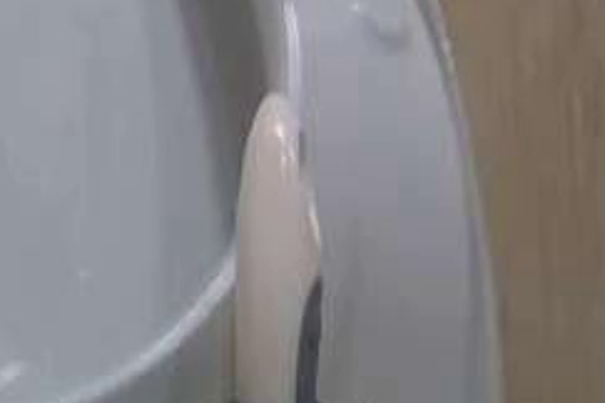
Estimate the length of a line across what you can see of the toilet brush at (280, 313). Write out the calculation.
Real size ~ 1.9 cm
Endpoints: (234, 312), (317, 314)
Apparent size = sqrt((317 - 234)**2 + (314 - 312)**2) = 83 px
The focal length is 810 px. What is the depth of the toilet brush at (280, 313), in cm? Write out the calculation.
Distance from the camera = focal length * real size / apparent size = 810 * 1.9 / 83 = 18.5 cm
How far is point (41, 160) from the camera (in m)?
0.30
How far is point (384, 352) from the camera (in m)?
0.26
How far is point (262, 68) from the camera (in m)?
0.30
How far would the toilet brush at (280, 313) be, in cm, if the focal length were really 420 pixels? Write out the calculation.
Distance from the camera = focal length * real size / apparent size = 420 * 1.9 / 83 = 9.6 cm
